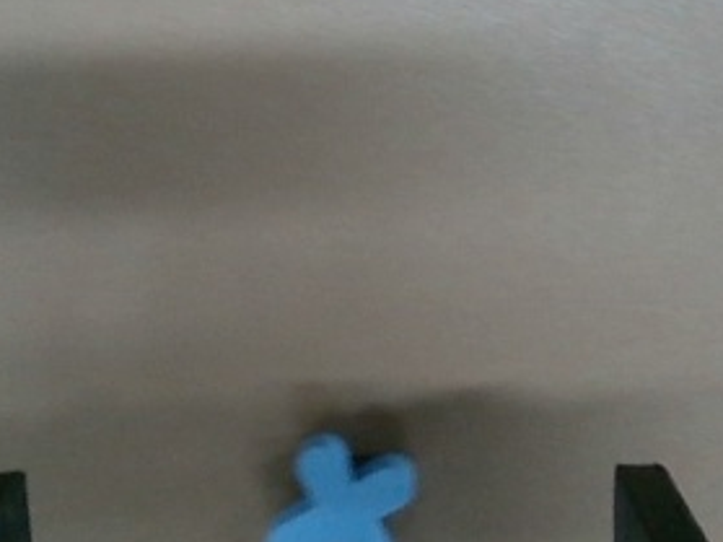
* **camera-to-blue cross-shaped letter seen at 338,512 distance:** 194 mm
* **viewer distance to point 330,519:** 194 mm
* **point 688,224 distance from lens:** 189 mm
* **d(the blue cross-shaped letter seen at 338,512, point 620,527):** 60 mm
